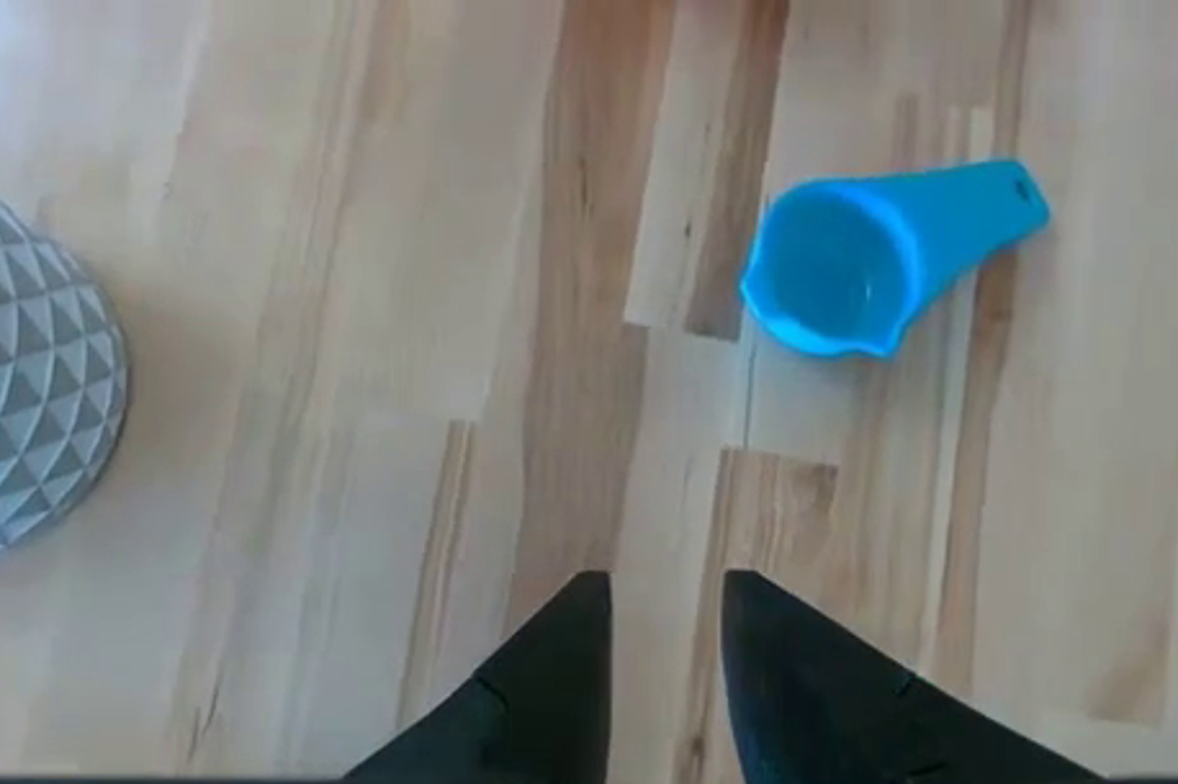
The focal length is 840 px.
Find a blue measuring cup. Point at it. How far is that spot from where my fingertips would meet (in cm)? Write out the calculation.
Where the fingertips would meet: pixel (676, 613), depth ~ 11.0 cm
Blue measuring cup: pixel (870, 242), depth ~ 29.0 cm
Ahead = object depth - fingertip depth = 29.0 - 11.0 = 18.0 cm
Right of the fingertips ~ 8.5 cm
Down from the fingertips ~ -9.8 cm
Straight-line distance = sqrt(ahead**2 + right**2 + down**2) = sqrt(18.0**2 + 8.5**2 + (-9.8)**2) = 22.2 cm
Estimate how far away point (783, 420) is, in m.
0.312
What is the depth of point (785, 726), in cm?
8.0
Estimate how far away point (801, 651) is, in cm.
8.1
